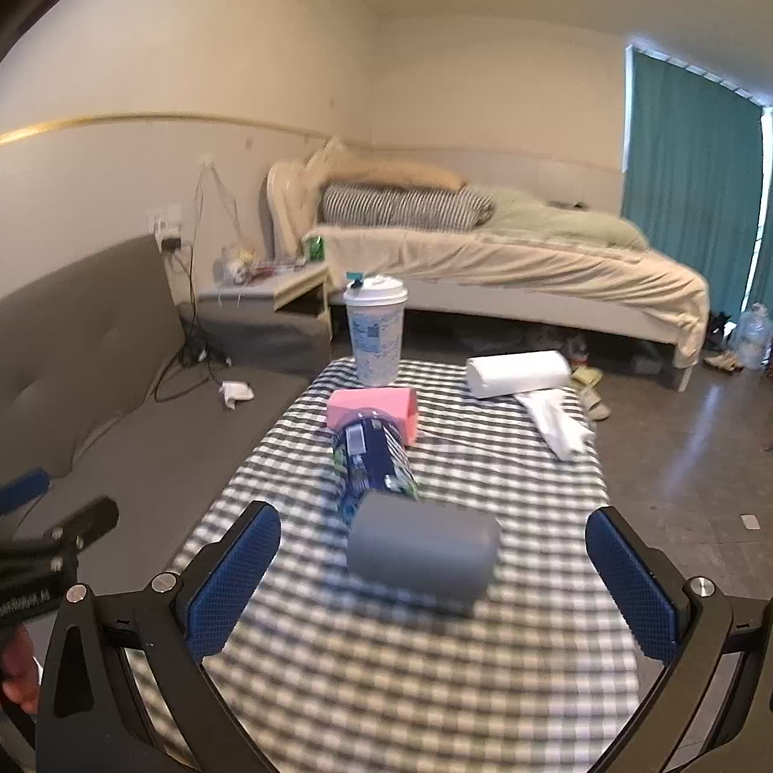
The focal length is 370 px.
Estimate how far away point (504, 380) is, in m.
0.49
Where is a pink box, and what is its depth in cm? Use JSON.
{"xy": [375, 402], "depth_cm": 38.7}
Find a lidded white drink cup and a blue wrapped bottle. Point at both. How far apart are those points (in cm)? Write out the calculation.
Lidded white drink cup: pixel (374, 333), depth ≈ 47.7 cm
Blue wrapped bottle: pixel (373, 464), depth ≈ 29.4 cm
Gap in the image plane ≈ 14.3 cm
Depth gap = 47.7 - 29.4 = 18.3 cm
Distance = √(gap in the image plane² + depth gap²) = √(14.3² + 18.3²) = 23.2 cm
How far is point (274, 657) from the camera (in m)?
0.20
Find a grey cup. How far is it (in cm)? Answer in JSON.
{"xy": [424, 544], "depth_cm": 22.7}
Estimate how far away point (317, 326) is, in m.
0.95
